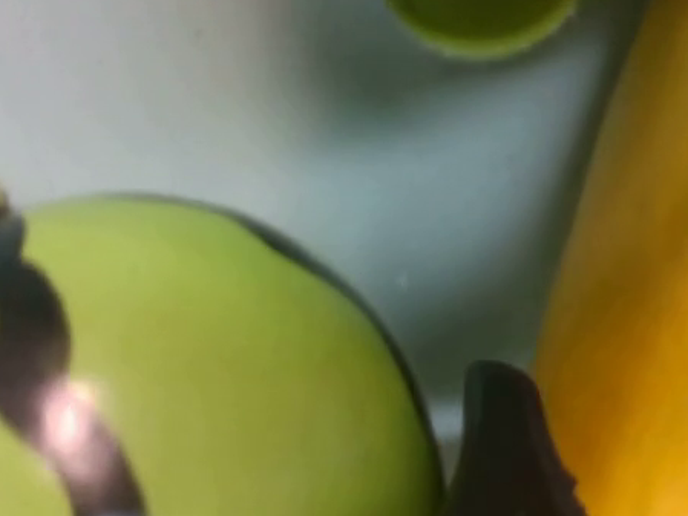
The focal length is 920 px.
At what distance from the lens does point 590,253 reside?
0.381 feet

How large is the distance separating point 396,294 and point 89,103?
0.06 metres

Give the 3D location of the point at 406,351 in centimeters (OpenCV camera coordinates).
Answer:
(1.1, 1.6, 15.8)

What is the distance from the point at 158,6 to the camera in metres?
0.13

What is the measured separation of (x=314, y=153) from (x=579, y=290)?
4.7 cm

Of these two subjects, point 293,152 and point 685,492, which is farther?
point 293,152

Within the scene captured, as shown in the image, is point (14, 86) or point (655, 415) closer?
point (655, 415)

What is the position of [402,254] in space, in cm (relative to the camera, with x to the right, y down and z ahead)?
(0.9, -0.1, 15.0)

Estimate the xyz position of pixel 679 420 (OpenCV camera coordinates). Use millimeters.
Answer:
(38, 19, 106)

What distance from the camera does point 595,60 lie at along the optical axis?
0.13 m

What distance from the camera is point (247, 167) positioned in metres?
0.14

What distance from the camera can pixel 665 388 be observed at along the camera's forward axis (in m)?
0.11

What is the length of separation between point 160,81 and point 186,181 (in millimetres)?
16

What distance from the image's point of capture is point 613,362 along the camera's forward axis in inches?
4.34

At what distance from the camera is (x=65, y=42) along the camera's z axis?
137mm

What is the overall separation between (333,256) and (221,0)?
4.4cm

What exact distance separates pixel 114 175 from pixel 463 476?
0.08 m

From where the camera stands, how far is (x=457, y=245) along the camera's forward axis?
0.15 m

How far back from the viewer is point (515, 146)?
0.453 ft

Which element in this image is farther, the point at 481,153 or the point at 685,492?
the point at 481,153

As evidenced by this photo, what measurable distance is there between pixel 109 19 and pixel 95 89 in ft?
0.04
